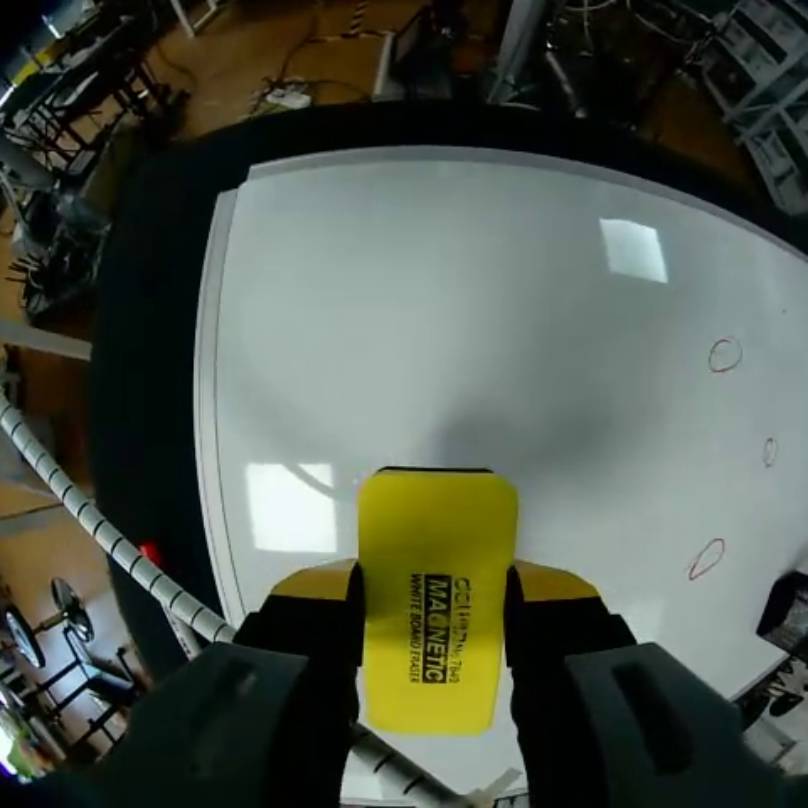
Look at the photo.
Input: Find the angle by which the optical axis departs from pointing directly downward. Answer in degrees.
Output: 3
